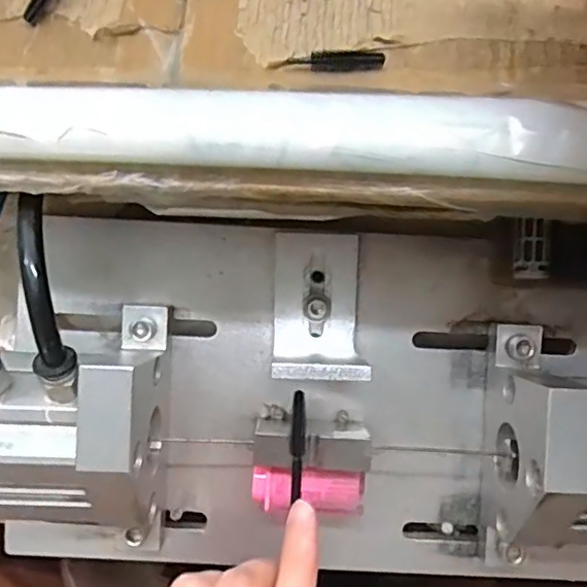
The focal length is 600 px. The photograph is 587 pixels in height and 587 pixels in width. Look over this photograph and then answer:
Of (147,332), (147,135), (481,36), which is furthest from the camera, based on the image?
(147,332)

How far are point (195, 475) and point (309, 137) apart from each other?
16.9 centimetres

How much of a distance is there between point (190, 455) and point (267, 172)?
0.145m

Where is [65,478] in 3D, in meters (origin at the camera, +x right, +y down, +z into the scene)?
(-0.088, 0.071, 0.229)

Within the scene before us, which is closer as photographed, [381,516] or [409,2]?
[409,2]

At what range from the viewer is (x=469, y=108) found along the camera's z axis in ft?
0.627

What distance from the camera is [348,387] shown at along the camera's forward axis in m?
0.280

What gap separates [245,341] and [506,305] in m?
0.123

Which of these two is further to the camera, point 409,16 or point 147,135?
point 409,16

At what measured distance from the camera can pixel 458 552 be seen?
279 millimetres

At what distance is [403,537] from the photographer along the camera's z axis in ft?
0.916

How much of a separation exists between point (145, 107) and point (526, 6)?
142 mm

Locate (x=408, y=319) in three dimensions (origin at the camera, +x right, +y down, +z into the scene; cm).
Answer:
(5.4, 1.2, 27.9)

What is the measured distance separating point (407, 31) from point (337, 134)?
59 millimetres

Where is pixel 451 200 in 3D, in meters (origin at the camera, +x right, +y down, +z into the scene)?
(0.053, -0.031, 0.199)

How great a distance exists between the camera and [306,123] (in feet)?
0.622

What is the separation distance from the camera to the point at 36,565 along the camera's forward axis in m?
0.424

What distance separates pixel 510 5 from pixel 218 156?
122 millimetres

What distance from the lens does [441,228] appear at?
0.900ft

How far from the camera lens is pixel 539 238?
0.255 meters

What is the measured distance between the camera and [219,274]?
0.904 feet

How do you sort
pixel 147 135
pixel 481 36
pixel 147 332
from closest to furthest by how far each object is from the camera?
pixel 147 135
pixel 481 36
pixel 147 332

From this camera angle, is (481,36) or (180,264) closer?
(481,36)
